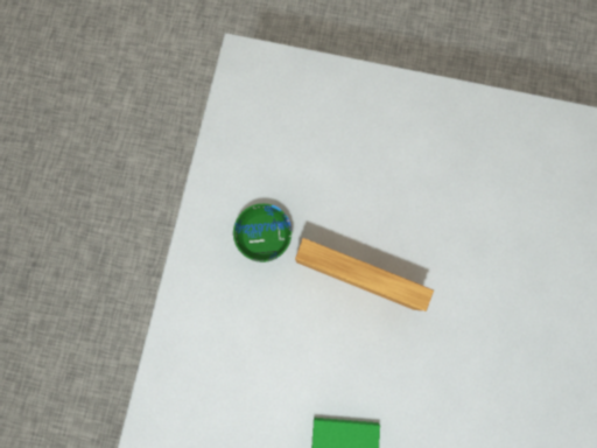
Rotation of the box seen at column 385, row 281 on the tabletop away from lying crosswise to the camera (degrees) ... 22 degrees
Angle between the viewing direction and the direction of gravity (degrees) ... 9 degrees
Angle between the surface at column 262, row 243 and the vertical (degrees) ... 90 degrees
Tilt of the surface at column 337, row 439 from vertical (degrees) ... 90 degrees
